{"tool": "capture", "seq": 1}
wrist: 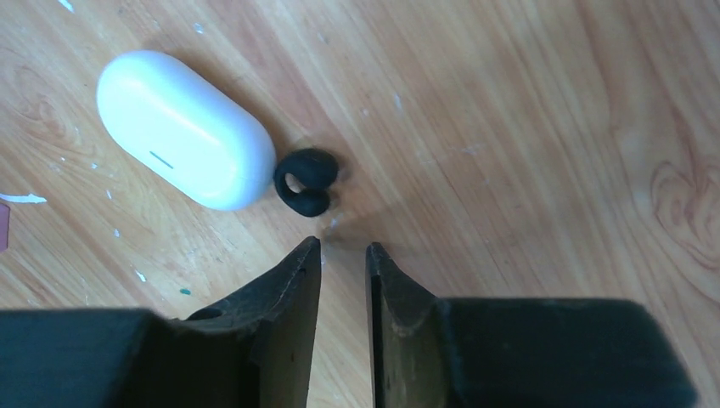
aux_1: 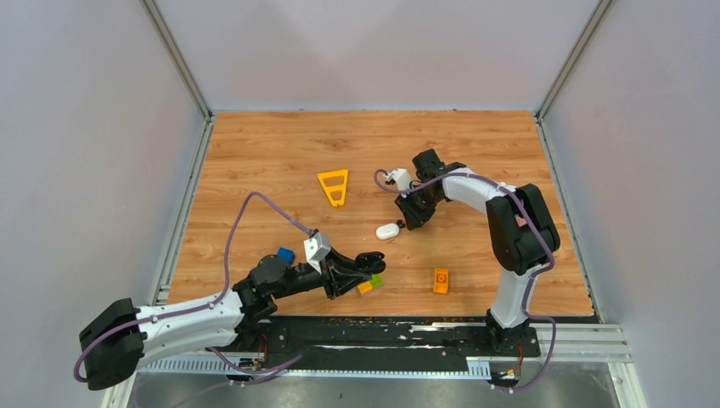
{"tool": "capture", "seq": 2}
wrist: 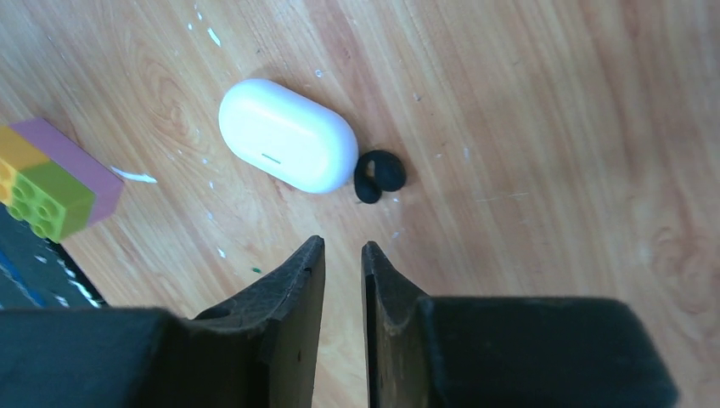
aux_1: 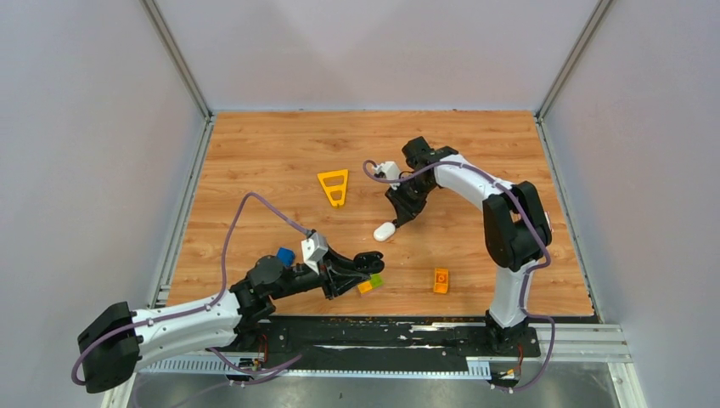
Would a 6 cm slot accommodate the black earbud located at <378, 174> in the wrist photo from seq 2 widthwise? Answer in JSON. {"result": true}
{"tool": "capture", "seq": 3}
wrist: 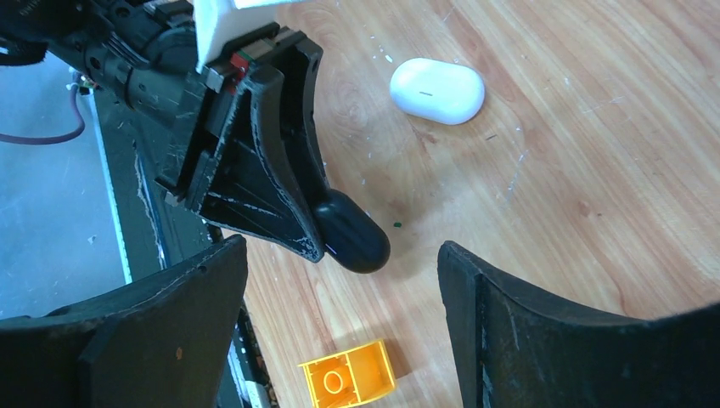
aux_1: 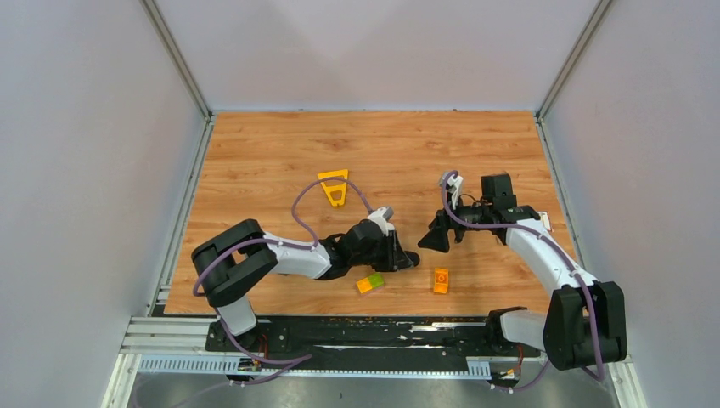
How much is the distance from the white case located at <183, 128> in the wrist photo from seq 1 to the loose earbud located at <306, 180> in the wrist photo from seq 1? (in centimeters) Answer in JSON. {"result_cm": 4.4}
